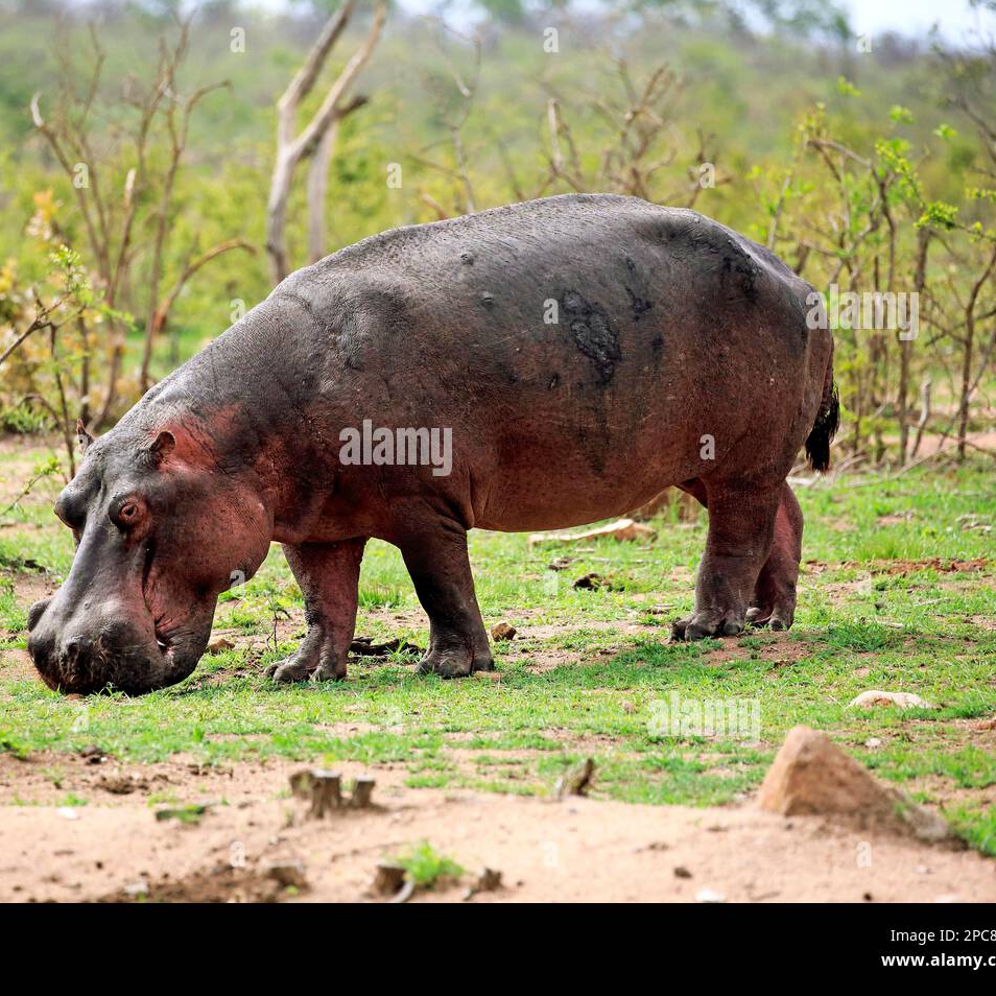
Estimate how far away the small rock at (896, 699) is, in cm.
695.7
